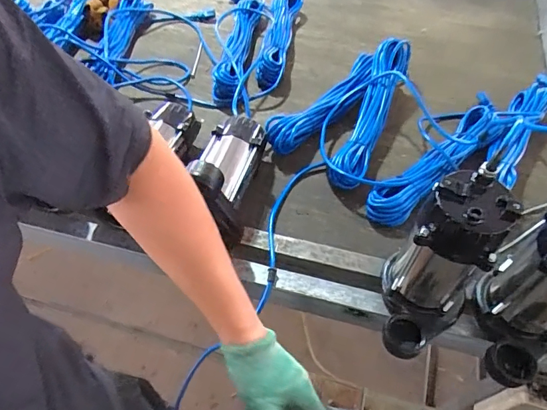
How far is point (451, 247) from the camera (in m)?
0.47
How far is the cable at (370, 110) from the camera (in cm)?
81.8
